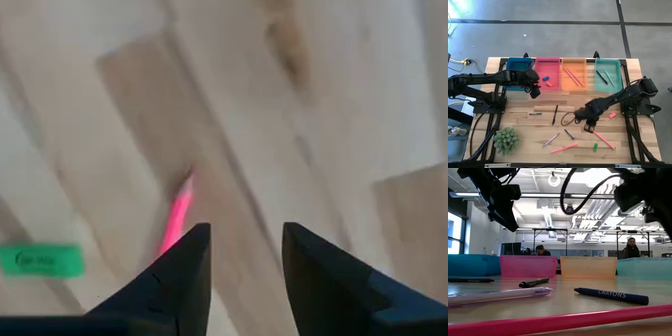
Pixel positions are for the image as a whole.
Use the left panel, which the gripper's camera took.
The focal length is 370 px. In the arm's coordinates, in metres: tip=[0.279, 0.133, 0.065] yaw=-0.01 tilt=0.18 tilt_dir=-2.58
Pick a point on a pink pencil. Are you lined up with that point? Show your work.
Pink pencil: pixel (176, 217)
Spot straight below the gripper: (262, 144)
Offset right in the image: about -0.043 m
Offset up in the image: about -0.041 m
Image right, in the arm's axes = (cos(yaw), sin(yaw)) = (cos(-0.01), sin(-0.01)) = (1.000, -0.010)
Image up, in the arm's axes = (-sin(yaw), cos(yaw)) = (0.010, 1.000)
Move = offset right * image right + offset up * image up = -0.043 * (1.000, -0.010) + (-0.041) * (0.010, 1.000) = (-0.043, -0.041) m
Goal = tip + move = (0.279, 0.133) + (-0.043, -0.041) = (0.236, 0.092) m
Length of the move = sqrt((-0.043)^2 + (-0.041)^2) = 0.059 m
Lined up (within 0.02 m)? 0.059 >= 0.02, so no
